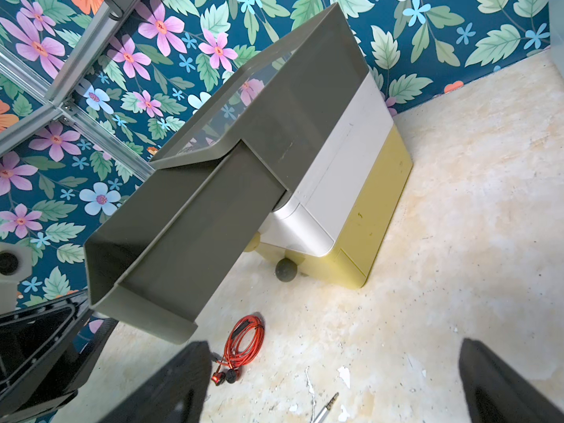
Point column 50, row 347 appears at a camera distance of 0.23 m.
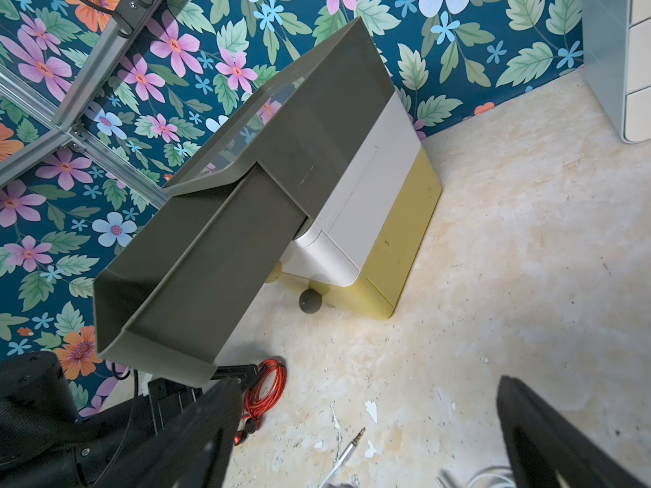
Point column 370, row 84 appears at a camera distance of 0.26 m.
